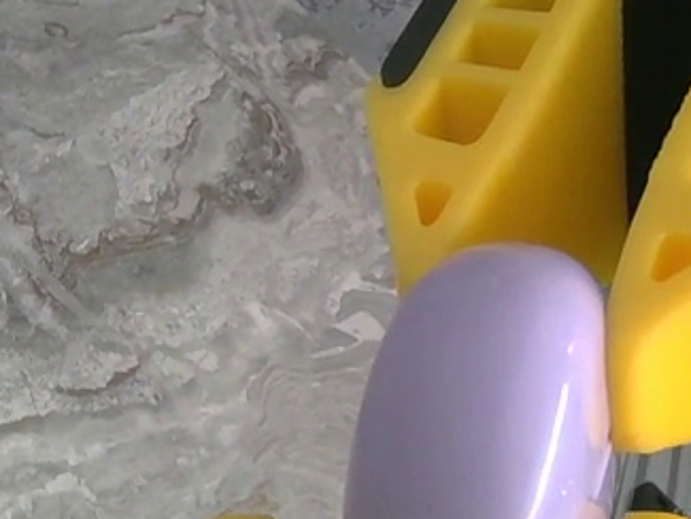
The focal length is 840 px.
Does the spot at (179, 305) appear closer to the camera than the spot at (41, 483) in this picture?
No.

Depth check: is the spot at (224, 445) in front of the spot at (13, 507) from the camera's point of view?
No.

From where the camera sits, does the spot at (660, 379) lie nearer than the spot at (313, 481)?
Yes.

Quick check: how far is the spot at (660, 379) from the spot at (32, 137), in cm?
About 38.8 cm.

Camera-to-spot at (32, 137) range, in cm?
Maybe 41.7 cm.

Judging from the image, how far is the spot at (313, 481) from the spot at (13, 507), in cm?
Somewhere around 13.4 cm.

